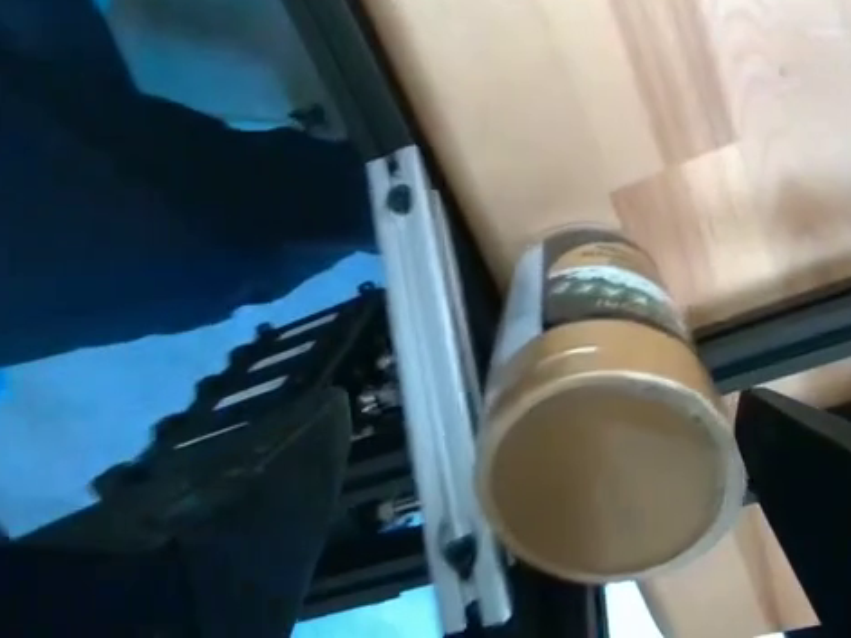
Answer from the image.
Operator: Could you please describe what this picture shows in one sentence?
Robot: A jar with a tan end and a dark, patterned label is near a wooden surface, beside a silver metal rail, with dark gripper parts at the edges and dark fabric and a bright blue area on the left.
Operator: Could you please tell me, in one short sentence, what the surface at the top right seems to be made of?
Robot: It seems to be made of wood.
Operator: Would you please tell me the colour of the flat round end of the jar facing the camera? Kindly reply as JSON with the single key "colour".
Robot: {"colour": "tan"}
Operator: Do you know how far the fingertips are from the tan-topped jar @ (x=600, y=447)? No need to be exact.
Robot: It's 27 millimetres.
